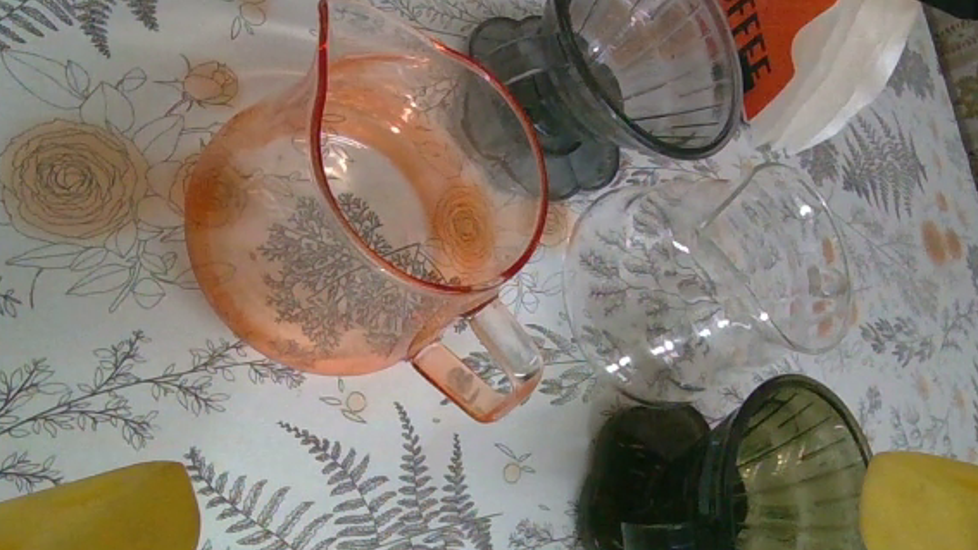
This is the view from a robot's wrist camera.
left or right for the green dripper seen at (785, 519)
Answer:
right
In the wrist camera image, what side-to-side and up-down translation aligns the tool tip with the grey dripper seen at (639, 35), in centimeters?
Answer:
right by 5.5 / up by 2.3
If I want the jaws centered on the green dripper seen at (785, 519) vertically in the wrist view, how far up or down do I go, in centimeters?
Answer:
down by 16.6
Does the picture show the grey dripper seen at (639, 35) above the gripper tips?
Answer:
yes
